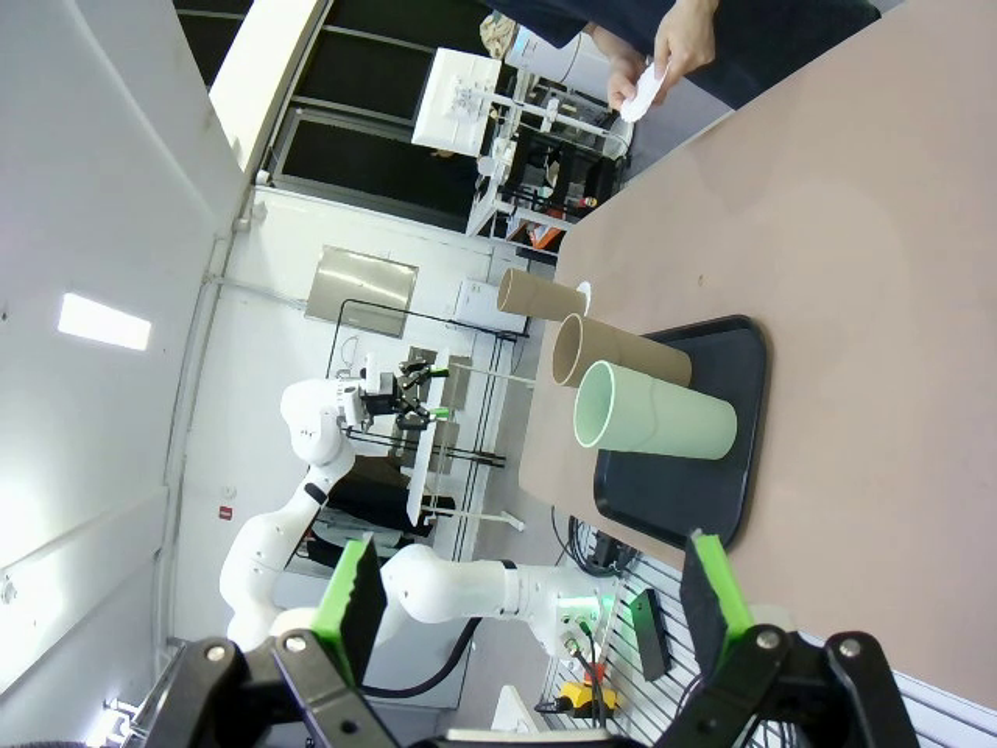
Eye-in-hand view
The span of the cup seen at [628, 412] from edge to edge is 71 millimeters.
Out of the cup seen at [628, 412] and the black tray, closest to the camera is the cup.
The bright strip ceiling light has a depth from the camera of 2159 millimeters.
